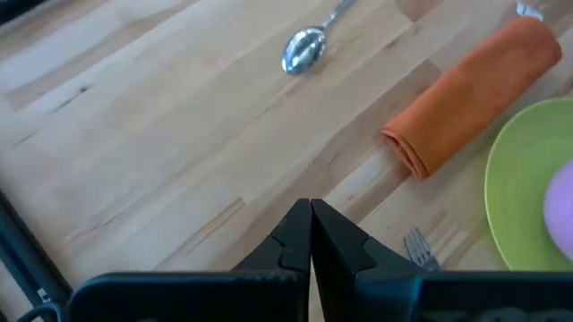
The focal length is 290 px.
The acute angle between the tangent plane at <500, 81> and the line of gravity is 89 degrees.
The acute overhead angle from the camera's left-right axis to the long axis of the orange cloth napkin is 39 degrees.
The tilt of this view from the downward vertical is 12 degrees.
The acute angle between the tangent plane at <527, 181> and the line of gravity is 89 degrees.
